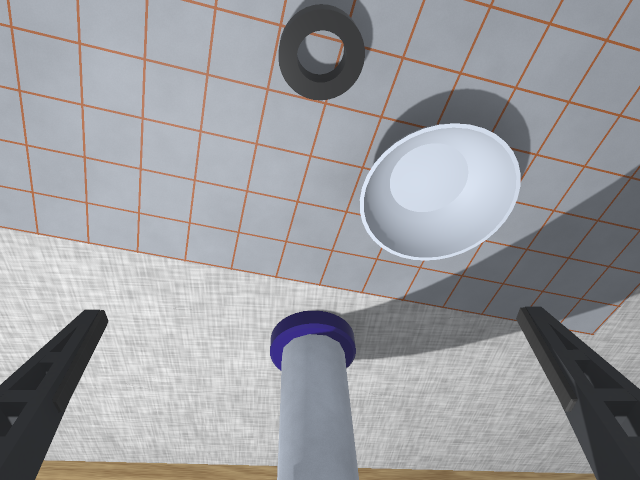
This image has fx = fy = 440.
Is the bowl @ (440, 191) farther from the camera than point (16, 63)? Return a boolean.
true
Is point (569, 276) farther from the camera than point (539, 345)? Return a boolean.
true
Is point (60, 58) farther from the camera than point (415, 438)? Return a boolean.
false
